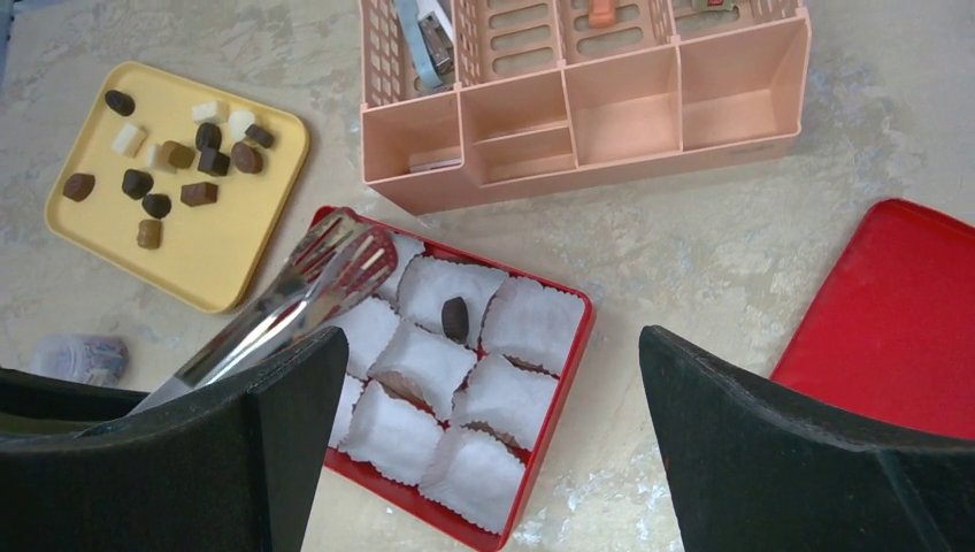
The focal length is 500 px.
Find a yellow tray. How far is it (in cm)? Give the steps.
Location: (201, 265)
Endpoints: (133, 273), (216, 90)
Size in the image = √((216 - 133)² + (273 - 90)²) = 201 px
Real size ≈ 22.3 cm
Depth = focal length · real size / size in the image = 500 · 22.3 / 201 = 55.5 cm
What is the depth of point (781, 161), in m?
0.397
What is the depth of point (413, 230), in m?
0.469
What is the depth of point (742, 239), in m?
0.396
